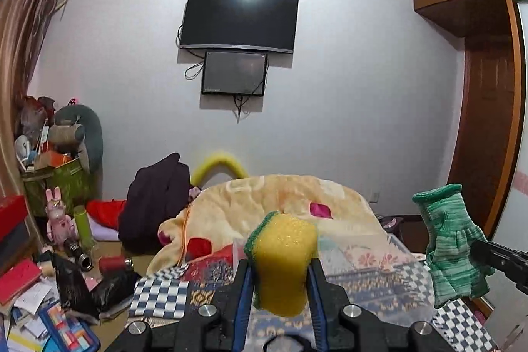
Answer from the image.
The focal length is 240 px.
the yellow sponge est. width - 0.028 metres
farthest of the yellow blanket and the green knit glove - The yellow blanket
